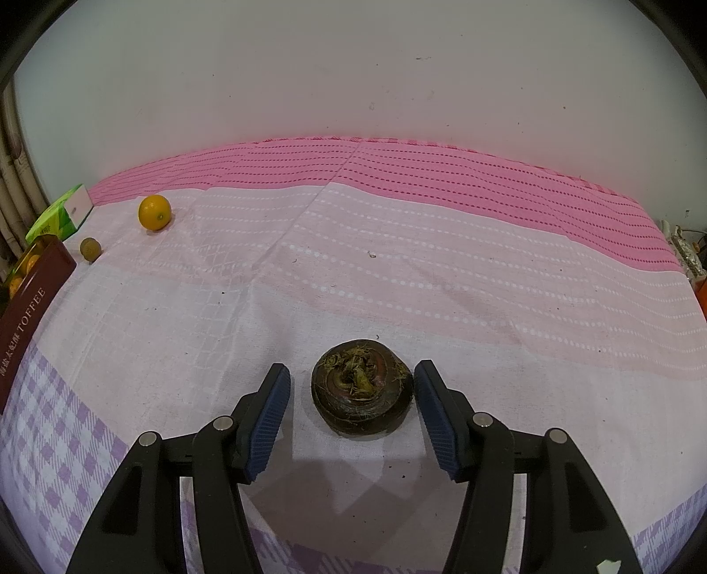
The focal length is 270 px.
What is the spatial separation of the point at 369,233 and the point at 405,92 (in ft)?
0.76

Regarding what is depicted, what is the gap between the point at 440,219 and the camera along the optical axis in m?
0.20

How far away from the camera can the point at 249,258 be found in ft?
0.57

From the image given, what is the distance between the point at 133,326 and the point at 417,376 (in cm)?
18.2

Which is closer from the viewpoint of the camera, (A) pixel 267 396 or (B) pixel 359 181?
(A) pixel 267 396

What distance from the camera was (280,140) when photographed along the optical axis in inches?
12.89

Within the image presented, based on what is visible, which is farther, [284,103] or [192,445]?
[284,103]

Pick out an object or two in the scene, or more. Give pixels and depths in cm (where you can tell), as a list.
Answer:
- tablecloth [398, 274]: 16.2 cm
- dark water chestnut [363, 387]

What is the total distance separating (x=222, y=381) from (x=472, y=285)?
0.15 m

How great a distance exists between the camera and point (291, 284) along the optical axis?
157 mm

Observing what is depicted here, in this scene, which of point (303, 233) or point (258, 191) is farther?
point (258, 191)

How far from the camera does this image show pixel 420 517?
82mm

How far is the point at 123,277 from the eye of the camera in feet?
0.58

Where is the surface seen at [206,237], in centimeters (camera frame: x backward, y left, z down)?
(-19.7, 11.9, -5.1)

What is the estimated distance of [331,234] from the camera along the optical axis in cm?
18.5

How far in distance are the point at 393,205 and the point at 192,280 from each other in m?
0.16

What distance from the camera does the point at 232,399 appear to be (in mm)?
114

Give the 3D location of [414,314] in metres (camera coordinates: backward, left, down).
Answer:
(-0.144, -0.033, 0.008)
